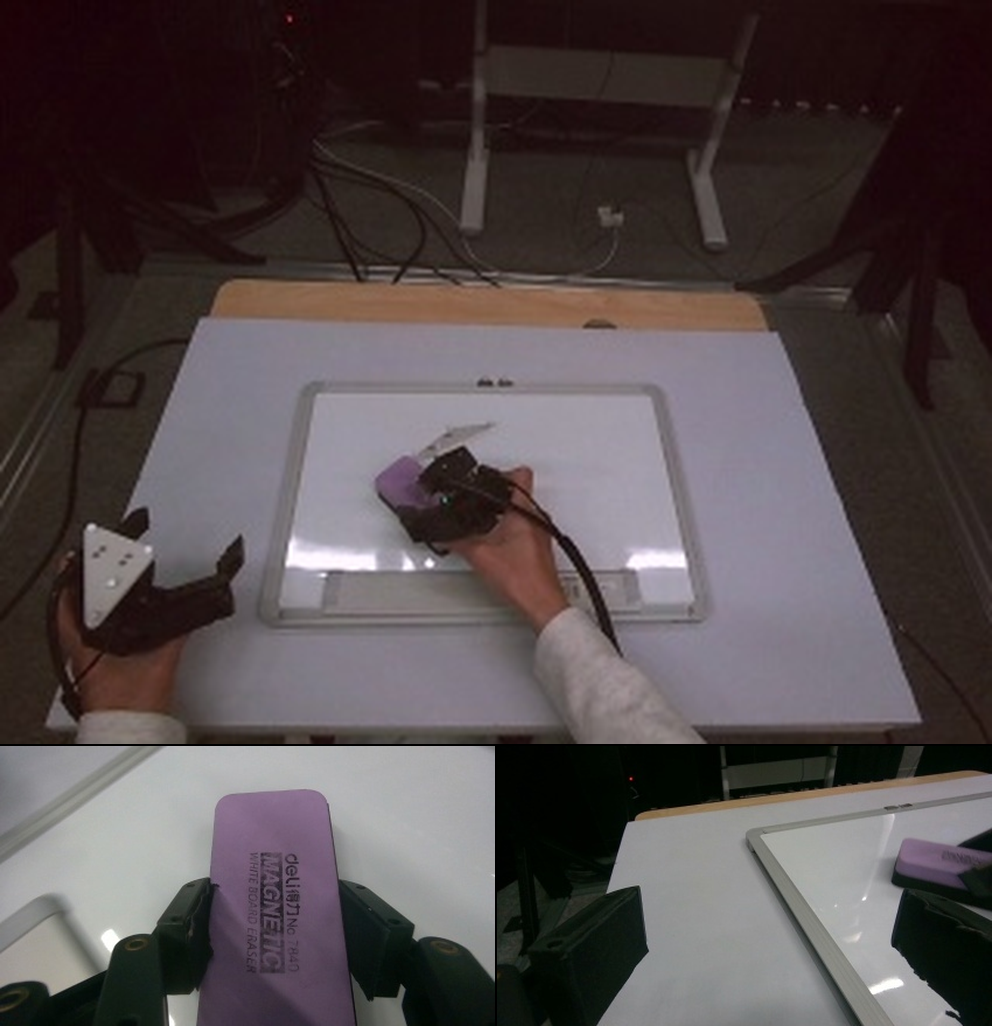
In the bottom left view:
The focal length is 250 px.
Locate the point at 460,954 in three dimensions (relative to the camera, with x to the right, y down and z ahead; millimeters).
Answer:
(51, 16, 61)

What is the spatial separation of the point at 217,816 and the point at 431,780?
0.429 feet

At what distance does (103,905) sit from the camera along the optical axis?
13.6 centimetres

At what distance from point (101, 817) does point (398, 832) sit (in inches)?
6.93

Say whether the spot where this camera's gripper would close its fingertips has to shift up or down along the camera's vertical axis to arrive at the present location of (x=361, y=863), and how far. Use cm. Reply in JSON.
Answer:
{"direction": "up", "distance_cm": 1.8}

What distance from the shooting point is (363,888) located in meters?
0.09

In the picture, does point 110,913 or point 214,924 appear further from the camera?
point 110,913

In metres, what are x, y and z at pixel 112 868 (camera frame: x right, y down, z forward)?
(-0.077, -0.010, 0.144)

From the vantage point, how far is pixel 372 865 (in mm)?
129

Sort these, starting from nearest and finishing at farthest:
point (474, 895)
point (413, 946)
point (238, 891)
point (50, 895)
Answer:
point (413, 946), point (238, 891), point (474, 895), point (50, 895)

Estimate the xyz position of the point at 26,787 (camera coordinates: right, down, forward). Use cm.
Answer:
(-16.3, -7.3, 18.7)

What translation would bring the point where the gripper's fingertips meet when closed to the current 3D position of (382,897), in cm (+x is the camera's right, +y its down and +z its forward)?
(5.7, -0.1, 1.0)

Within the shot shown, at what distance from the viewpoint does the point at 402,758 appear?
0.503 ft

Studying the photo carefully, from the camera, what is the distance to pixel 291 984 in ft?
0.25

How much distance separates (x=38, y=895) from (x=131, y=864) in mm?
55

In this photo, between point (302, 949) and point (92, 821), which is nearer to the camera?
point (302, 949)

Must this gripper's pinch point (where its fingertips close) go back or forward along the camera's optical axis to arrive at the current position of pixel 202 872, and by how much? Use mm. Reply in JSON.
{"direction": "forward", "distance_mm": 25}

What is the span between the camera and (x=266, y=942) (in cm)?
8.0

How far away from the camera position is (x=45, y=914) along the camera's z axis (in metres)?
0.13

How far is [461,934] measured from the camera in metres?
0.11

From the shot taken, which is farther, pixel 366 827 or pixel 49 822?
pixel 49 822

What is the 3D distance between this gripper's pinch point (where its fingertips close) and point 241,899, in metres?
0.03

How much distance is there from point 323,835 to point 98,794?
15.1 cm

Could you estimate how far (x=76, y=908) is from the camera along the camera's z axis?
0.14m

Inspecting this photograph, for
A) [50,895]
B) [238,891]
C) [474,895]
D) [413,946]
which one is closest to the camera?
[413,946]

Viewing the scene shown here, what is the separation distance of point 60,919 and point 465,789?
227 mm

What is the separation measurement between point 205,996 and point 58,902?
0.11 m
